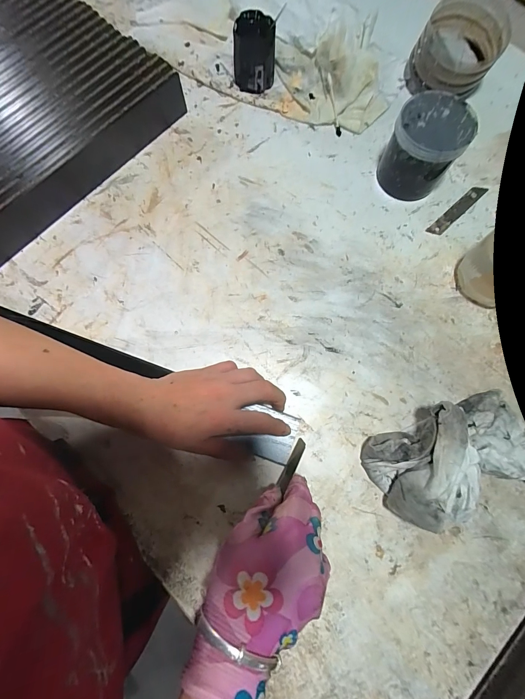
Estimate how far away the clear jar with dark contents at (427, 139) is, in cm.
37.1
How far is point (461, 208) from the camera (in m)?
0.398
